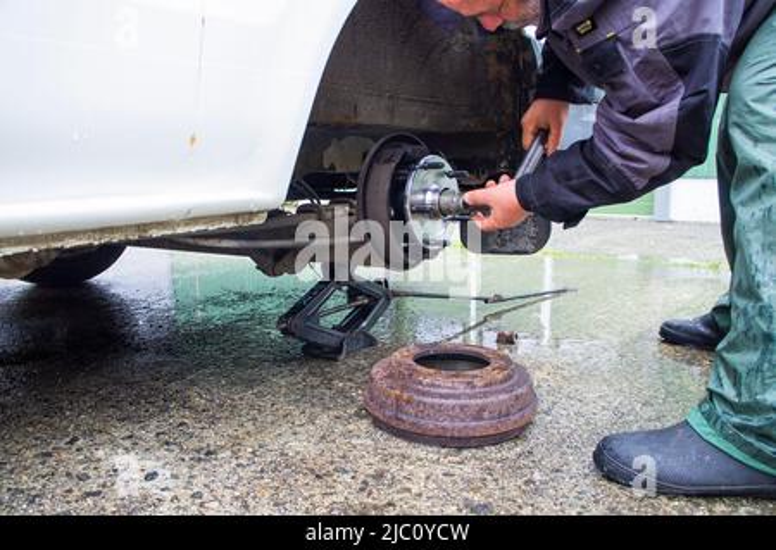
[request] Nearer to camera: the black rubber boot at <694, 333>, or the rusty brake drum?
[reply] rusty brake drum
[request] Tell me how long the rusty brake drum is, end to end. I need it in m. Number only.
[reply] 0.31
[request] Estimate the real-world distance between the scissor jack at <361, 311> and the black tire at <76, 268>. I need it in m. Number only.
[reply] 1.08
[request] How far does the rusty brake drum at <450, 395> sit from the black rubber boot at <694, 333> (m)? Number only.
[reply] 0.85
